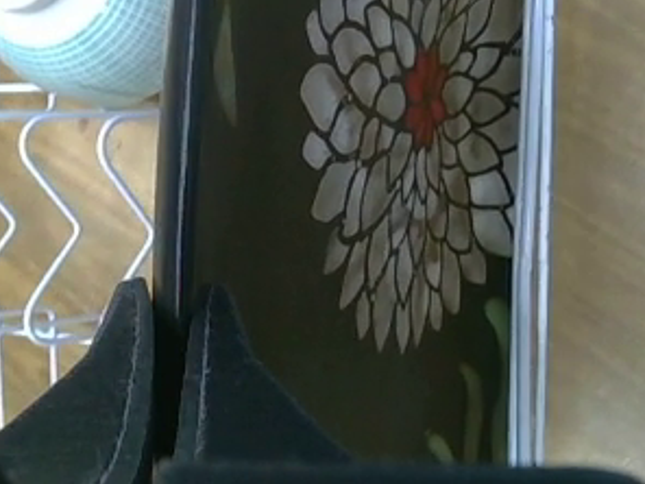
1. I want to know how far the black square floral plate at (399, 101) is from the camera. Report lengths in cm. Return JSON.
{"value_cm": 18.6}
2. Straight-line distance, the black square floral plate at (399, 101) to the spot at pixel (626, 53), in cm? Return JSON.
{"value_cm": 14.8}
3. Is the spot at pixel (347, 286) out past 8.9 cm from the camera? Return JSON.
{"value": true}
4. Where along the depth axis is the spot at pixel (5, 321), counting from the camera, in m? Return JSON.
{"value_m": 0.401}
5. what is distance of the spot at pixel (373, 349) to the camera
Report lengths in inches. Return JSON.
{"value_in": 7.3}
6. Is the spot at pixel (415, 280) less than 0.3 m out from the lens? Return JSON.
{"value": true}
